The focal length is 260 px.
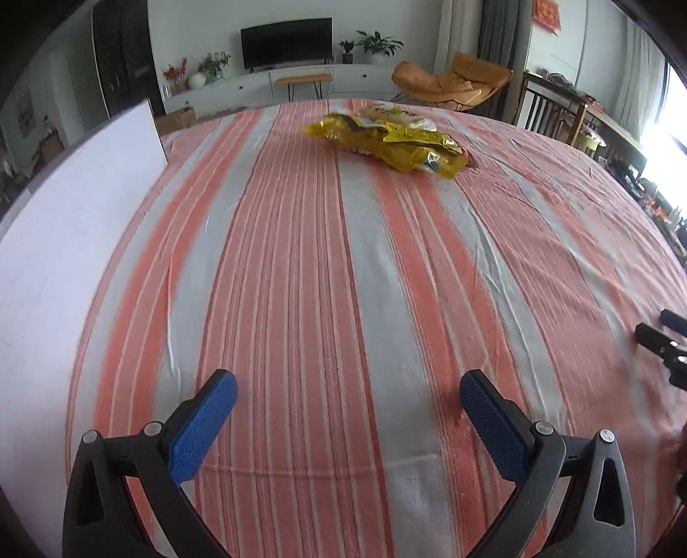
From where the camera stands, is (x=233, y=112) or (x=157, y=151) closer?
(x=157, y=151)

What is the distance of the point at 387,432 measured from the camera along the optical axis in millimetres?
100

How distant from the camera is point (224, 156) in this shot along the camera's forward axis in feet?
0.822

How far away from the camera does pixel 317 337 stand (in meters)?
0.126

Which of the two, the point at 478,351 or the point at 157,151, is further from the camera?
the point at 157,151

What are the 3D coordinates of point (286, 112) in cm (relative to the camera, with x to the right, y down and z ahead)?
(-9.7, -29.2, 33.9)

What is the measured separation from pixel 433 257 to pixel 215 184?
205mm

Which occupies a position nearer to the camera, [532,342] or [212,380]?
[212,380]

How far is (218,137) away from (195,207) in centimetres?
19.2

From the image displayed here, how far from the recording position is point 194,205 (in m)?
0.194

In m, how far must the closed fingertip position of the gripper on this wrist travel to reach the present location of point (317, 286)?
0.045

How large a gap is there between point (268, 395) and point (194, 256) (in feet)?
0.362

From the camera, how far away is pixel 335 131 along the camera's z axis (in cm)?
22.9

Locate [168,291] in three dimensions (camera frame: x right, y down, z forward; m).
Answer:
(-0.114, -0.003, 0.140)

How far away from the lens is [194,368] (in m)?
0.114

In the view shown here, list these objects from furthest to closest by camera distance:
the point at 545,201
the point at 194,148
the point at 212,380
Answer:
the point at 194,148
the point at 545,201
the point at 212,380

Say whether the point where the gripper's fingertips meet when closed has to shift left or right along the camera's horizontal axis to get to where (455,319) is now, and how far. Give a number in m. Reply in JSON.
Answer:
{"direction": "right", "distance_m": 0.058}

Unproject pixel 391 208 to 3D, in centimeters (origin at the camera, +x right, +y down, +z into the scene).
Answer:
(3.2, -6.5, 18.7)

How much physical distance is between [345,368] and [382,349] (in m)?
0.020

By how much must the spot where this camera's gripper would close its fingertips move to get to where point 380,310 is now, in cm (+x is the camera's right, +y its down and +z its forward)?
(1.7, -2.7, 0.5)

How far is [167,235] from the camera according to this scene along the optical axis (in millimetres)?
172

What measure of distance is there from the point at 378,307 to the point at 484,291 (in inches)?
2.65

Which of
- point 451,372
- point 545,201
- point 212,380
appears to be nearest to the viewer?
point 212,380

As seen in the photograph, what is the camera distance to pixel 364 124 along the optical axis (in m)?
0.186

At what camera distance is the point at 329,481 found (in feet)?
0.288

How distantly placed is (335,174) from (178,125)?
8.155 ft

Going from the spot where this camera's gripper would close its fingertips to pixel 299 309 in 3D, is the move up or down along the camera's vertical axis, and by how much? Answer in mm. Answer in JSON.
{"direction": "up", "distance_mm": 28}
